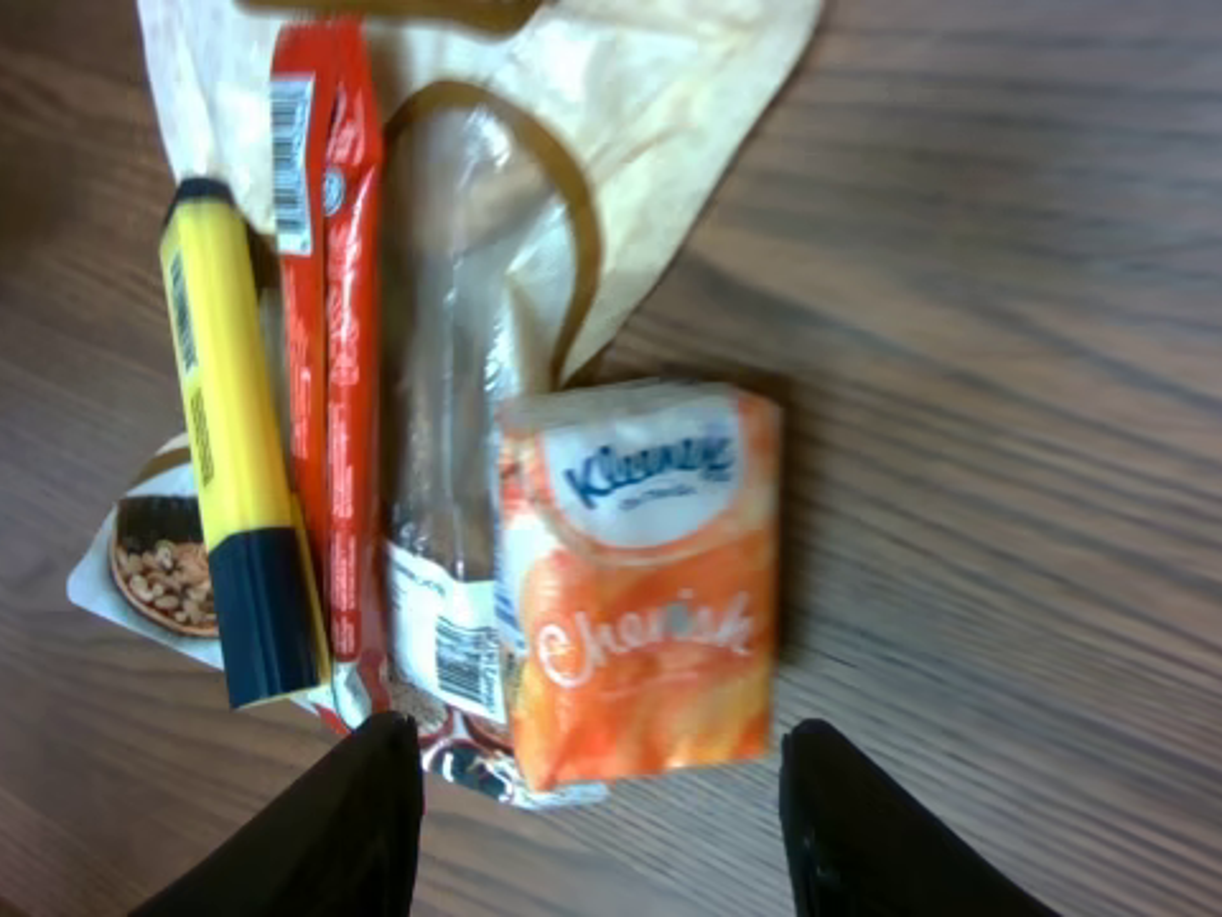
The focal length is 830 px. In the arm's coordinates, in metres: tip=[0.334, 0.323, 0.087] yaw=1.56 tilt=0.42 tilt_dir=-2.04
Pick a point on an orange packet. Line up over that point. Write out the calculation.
Orange packet: pixel (635, 462)
Spot straight below the gripper: (739, 568)
Error right in the picture ≈ -0.017 m
Error up in the picture ≈ 0.020 m
Picture right, in the arm's axes = (cos(yaw), sin(yaw)) = (cos(1.56), sin(1.56)) = (0.011, 1.000)
Picture up, in the arm's axes = (-sin(yaw), cos(yaw)) = (-1.000, 0.011)
Move = error right × picture right + error up × picture up = -0.017 × (0.011, 1.000) + 0.020 × (-1.000, 0.011) = (-0.020, -0.017) m
Goal = tip + move = (0.334, 0.323) + (-0.020, -0.017) = (0.314, 0.306) m
Length of the move = √((-0.020)² + (-0.017)²) = 0.026 m
Lined up before the move (within 0.02 m)? 0.026 ≥ 0.02, so no
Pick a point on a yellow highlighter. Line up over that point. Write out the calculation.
Yellow highlighter: pixel (273, 640)
Spot straight below the gripper: (739, 568)
Error right in the picture ≈ -0.085 m
Error up in the picture ≈ -0.019 m
Picture right, in the arm's axes = (cos(yaw), sin(yaw)) = (cos(1.56), sin(1.56)) = (0.011, 1.000)
Picture up, in the arm's axes = (-sin(yaw), cos(yaw)) = (-1.000, 0.011)
Move = error right × picture right + error up × picture up = -0.085 × (0.011, 1.000) + (-0.019) × (-1.000, 0.011) = (0.018, -0.085) m
Goal = tip + move = (0.334, 0.323) + (0.018, -0.085) = (0.352, 0.238) m
Length of the move = √(0.018² + (-0.085)²) = 0.087 m
Lined up before the move (within 0.02 m)? 0.087 ≥ 0.02, so no
